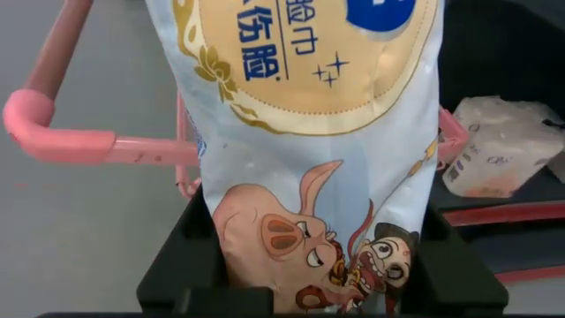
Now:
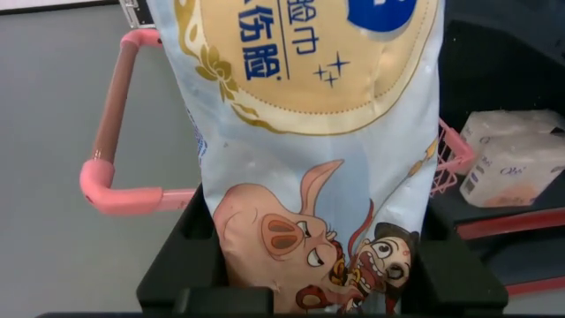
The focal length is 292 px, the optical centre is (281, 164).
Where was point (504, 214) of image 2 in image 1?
[484, 204]
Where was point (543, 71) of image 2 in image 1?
[534, 64]
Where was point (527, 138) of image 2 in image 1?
[516, 128]
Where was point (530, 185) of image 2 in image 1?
[513, 177]
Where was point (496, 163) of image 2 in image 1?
[484, 151]
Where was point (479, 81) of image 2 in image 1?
[472, 68]
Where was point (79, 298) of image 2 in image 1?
[24, 271]
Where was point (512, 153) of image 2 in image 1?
[502, 141]
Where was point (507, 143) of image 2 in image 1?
[497, 131]
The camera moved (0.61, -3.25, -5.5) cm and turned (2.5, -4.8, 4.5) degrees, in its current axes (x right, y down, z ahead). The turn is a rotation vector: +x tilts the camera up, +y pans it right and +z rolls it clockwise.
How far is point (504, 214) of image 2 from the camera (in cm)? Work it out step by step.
Match in image 1: (484, 204)
Lens distortion: small
Without the rotation = (484, 204) rotated by (-2.5, 4.8, -4.5) degrees = (527, 202)
Parallax in x = 527 − 504 = 23 px
Pixels from centre = 527 − 281 = 246 px
Depth = (focal length × move right − pixels from centre × move ahead) / parallax = (292 × 0.61 − 246 × (-5.5)) / 23 = (178.12 − (-1353)) / 23 = 1531.12 / 23 = 66.6 cm
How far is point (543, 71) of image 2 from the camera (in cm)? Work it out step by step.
Match in image 1: (534, 64)
Lens distortion: small
Without the rotation = (534, 64) rotated by (-2.5, 4.8, -4.5) degrees = (567, 49)
Parallax in x = 567 − 543 = 24 px
Pixels from centre = 567 − 281 = 286 px
Depth = (focal length × move right − pixels from centre × move ahead) / parallax = (292 × 0.61 − 286 × (-5.5)) / 24 = (178.12 − (-1573)) / 24 = 1751.12 / 24 = 73.0 cm
